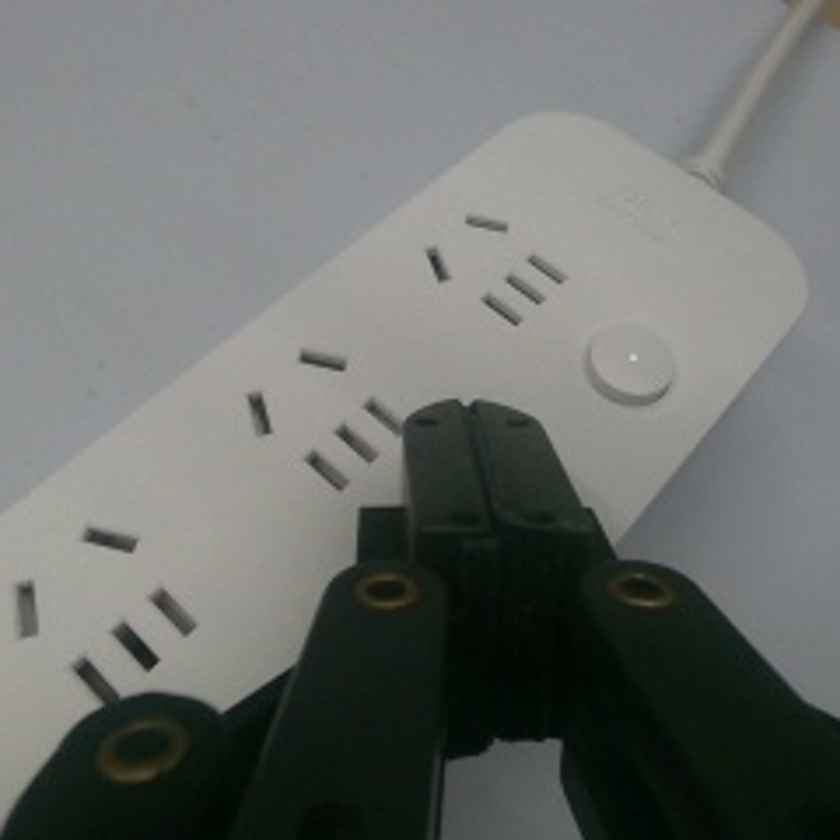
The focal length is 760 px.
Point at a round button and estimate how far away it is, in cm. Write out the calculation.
Position in the image: (631, 365)
Endpoints: (586, 364), (677, 364)
Size in pixels = 677 - 586 = 91 px
Physical size ~ 1.5 cm
Depth = focal length * physical size / size in pixels = 760 * 1.5 / 91 = 12.5 cm
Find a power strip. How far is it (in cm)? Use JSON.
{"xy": [341, 474], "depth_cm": 11.3}
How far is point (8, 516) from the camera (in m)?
0.11
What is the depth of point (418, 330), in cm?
12.6
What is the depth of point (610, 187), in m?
0.14
